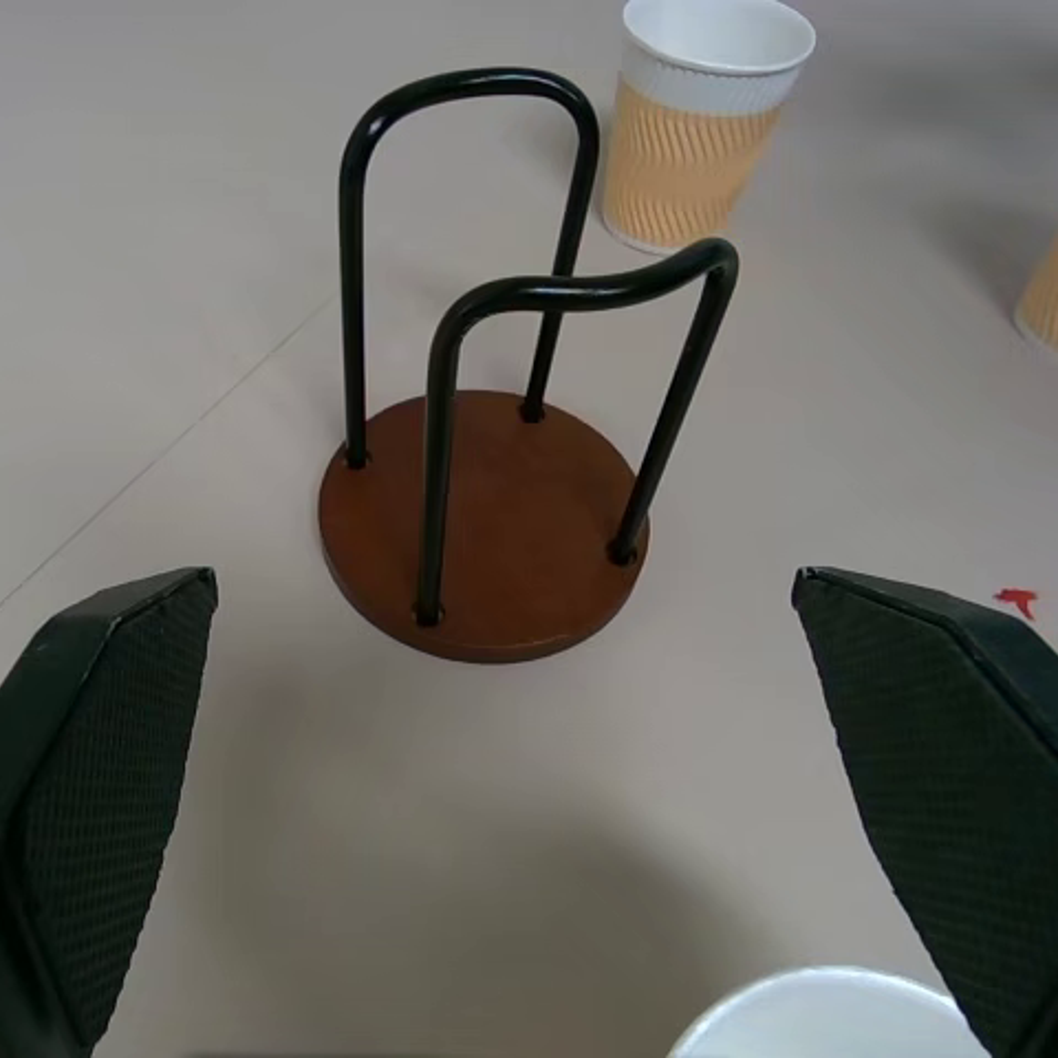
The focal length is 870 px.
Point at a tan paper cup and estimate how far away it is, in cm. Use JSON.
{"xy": [710, 67], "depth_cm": 30.5}
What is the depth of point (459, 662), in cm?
25.6
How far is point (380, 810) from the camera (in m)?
0.227
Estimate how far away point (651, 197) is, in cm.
35.4
